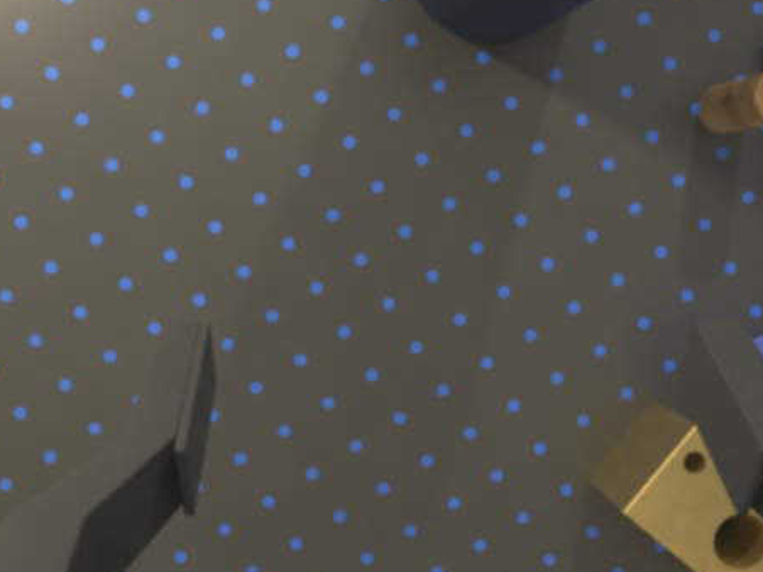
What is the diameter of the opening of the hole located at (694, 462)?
Approx. 1.4 cm
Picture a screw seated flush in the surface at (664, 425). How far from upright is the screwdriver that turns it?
Approx. 90°
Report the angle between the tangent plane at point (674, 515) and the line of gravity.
Approx. 90°
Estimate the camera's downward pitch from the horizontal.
Approx. 82°
